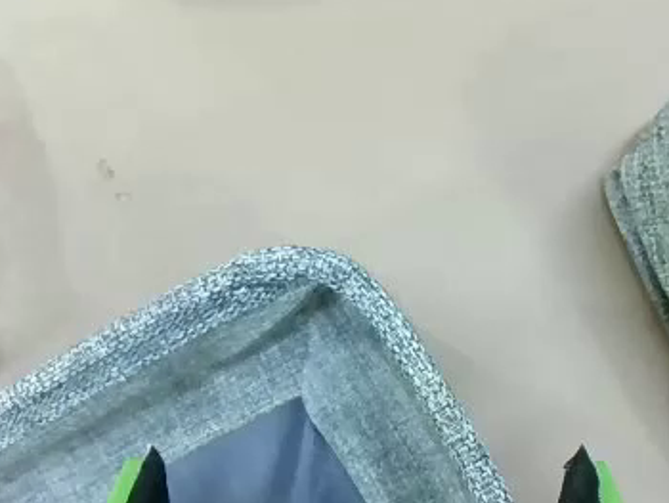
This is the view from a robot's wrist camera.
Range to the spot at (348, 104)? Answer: 0.253m
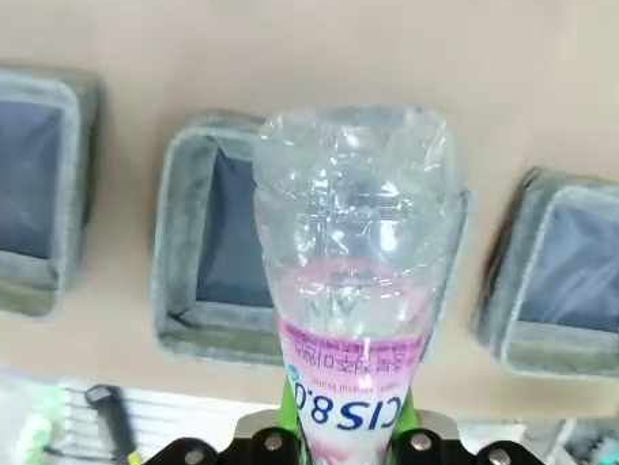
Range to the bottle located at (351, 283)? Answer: 0.101m
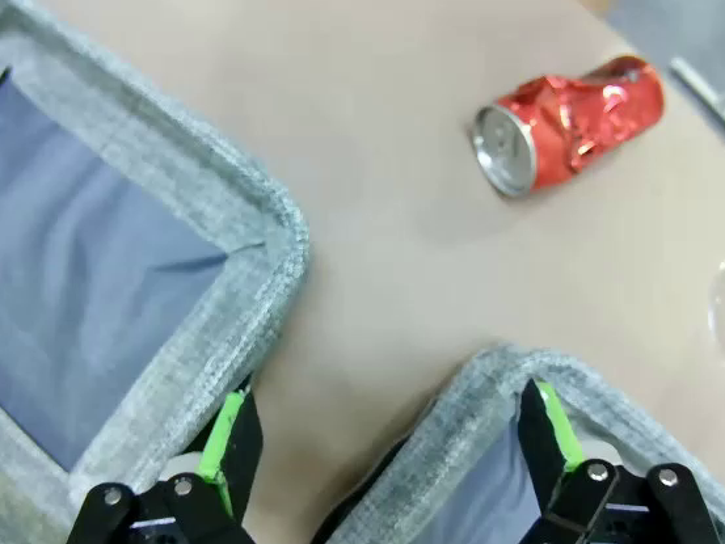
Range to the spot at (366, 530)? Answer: 0.186m
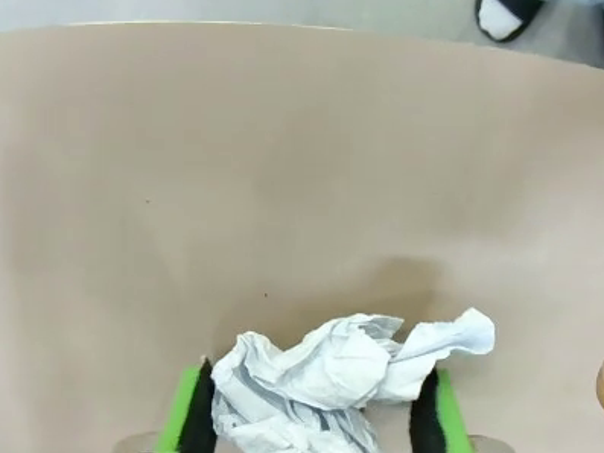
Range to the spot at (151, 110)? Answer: 0.135m
